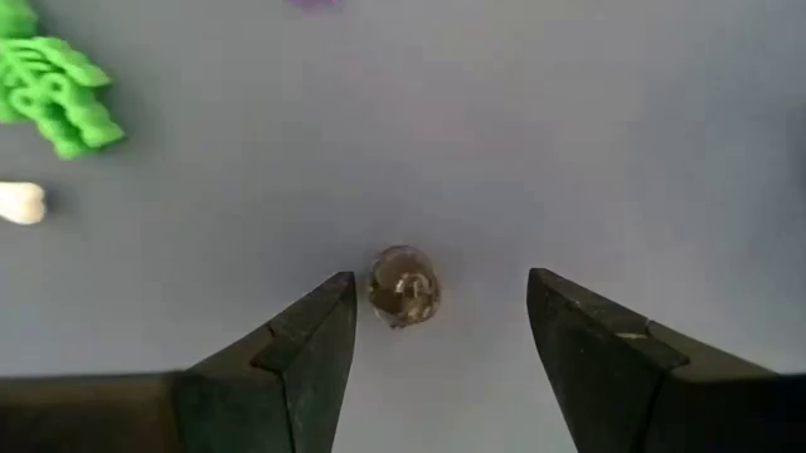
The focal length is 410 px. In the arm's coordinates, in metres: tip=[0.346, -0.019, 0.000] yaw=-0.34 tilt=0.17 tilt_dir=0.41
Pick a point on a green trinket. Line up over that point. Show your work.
Green trinket: at (56, 96)
Going straight down, the gripper lands at: (441, 296)
Offset right in the image ≈ -0.079 m
Offset up in the image ≈ 0.050 m
Image right, in the arm's axes = (cos(yaw), sin(yaw)) = (cos(-0.34), sin(-0.34)) = (0.943, -0.333)
Image up, in the arm's axes = (-sin(yaw), cos(yaw)) = (0.333, 0.943)
Move = offset right * image right + offset up * image up = -0.079 * (0.943, -0.333) + 0.050 * (0.333, 0.943) = (-0.058, 0.073) m
Goal = tip + move = (0.346, -0.019) + (-0.058, 0.073) = (0.288, 0.054) m
Distance to move = sqrt((-0.058)^2 + 0.073^2) = 0.093 m
Lined up before the move (within 0.02 m)? 0.093 >= 0.02, so no
